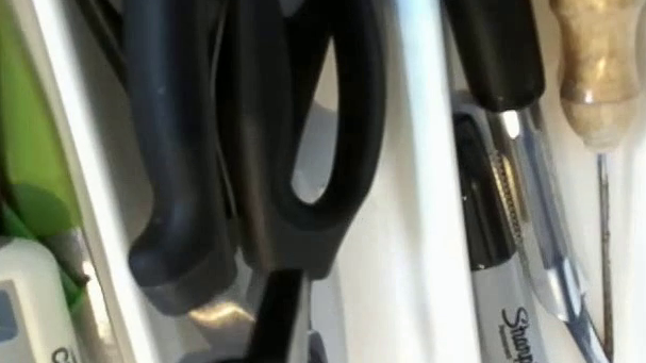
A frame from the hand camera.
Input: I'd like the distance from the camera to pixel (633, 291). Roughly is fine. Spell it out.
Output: Eleven inches
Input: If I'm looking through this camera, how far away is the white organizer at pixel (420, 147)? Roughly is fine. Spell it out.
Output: Nine inches
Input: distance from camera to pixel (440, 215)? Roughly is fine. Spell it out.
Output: Nine inches
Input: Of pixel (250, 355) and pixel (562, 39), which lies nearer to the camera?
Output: Pixel (250, 355)
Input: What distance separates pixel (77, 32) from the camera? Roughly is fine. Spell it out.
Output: Eight inches
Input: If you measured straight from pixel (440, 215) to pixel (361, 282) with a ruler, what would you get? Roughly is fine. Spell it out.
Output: Two inches
